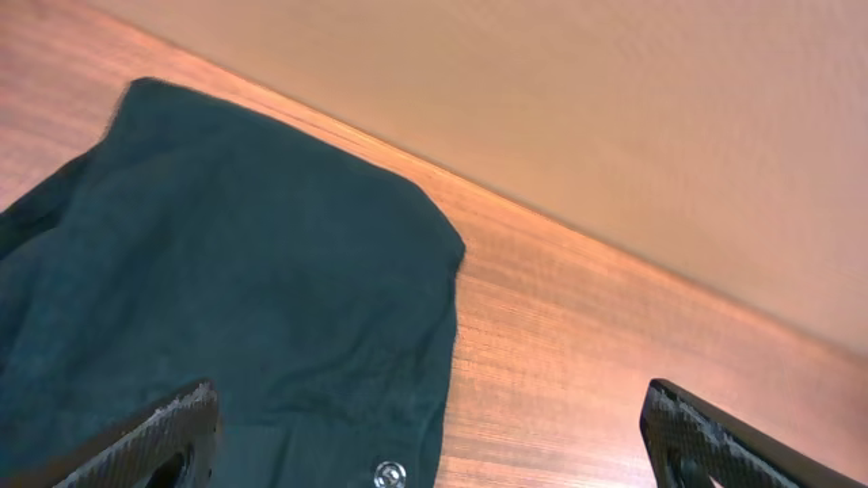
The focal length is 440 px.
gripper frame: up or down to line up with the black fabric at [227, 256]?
It's down in the gripper's frame.
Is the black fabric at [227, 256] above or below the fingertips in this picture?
In the picture, the black fabric at [227, 256] is above the fingertips.
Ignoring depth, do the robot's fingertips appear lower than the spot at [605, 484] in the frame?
No.
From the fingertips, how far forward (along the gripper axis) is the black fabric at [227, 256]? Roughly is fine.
Around 15 centimetres to go.
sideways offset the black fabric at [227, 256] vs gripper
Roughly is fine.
12 centimetres left.
